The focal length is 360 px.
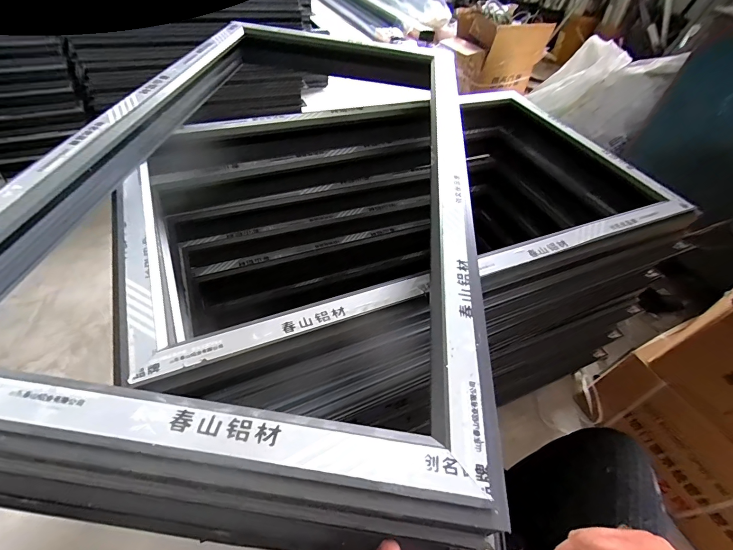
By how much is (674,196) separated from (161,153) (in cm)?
88.4

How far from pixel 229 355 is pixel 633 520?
1.515 ft

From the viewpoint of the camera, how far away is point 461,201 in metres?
0.424

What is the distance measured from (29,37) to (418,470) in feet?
6.108

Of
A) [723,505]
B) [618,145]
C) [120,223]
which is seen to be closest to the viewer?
[120,223]

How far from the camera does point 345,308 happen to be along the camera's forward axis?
40.3 centimetres

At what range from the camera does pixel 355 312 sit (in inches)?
15.70

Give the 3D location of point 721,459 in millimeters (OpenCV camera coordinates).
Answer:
(719, 374, 733)

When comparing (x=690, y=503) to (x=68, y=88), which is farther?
(x=68, y=88)

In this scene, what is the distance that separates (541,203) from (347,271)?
0.517 metres

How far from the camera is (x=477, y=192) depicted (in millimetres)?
1074

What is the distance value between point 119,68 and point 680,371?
2.056 m

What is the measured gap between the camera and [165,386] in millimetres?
340

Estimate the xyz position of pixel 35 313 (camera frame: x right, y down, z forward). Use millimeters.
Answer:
(-989, 116, 1083)

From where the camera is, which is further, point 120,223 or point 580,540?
point 120,223

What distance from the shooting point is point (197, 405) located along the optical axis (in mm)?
246

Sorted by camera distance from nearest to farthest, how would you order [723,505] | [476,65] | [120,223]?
[120,223] < [723,505] < [476,65]

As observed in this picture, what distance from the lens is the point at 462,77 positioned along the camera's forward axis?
2144 millimetres

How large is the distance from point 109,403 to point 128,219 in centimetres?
31.1

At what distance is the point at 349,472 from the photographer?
0.227m

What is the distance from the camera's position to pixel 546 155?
2.680 feet

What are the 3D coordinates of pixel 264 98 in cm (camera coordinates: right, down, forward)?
(-47.1, -81.5, 167.6)
